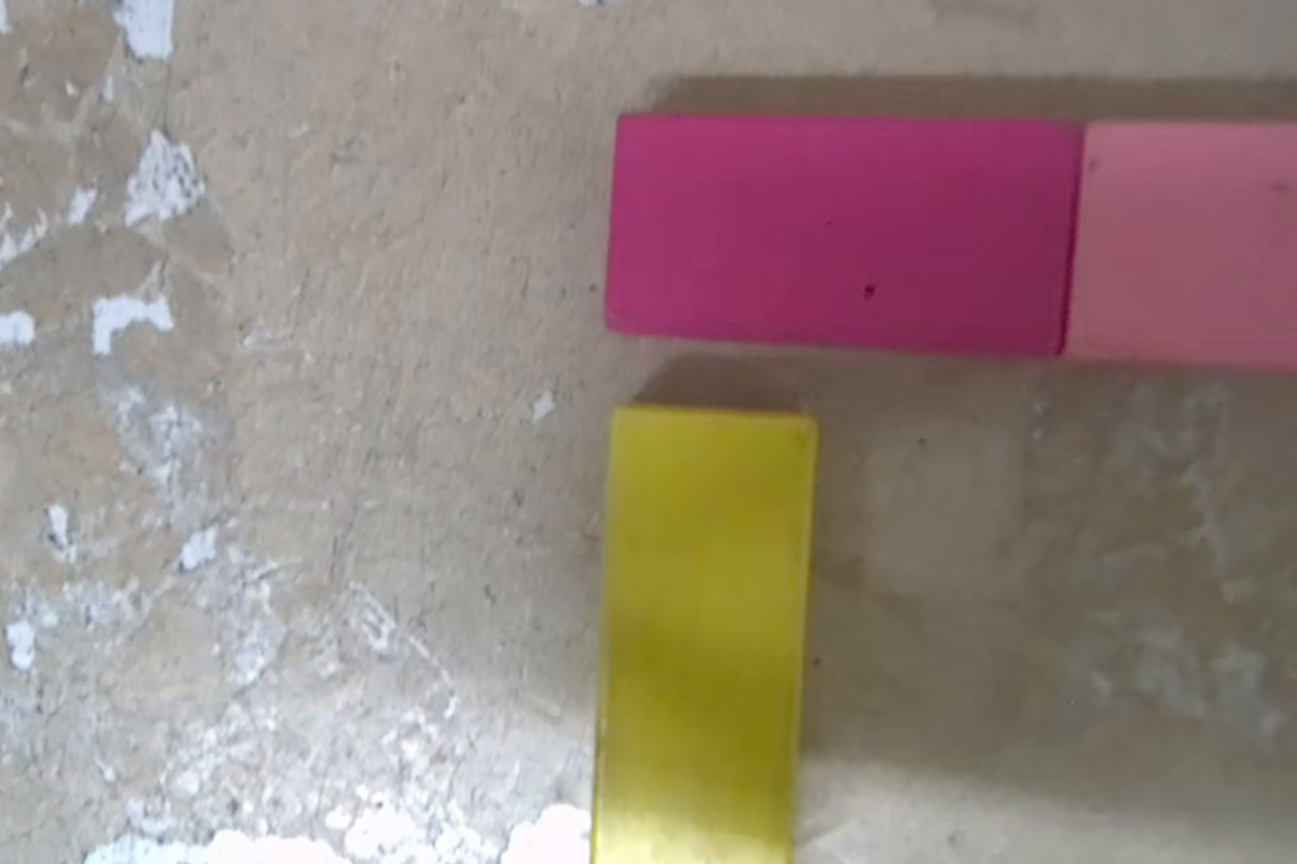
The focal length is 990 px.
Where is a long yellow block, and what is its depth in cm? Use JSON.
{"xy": [700, 743], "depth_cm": 14.0}
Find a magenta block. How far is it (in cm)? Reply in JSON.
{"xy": [843, 232], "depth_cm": 13.2}
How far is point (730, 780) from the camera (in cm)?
13.9
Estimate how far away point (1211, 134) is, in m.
0.123
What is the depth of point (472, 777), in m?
0.162
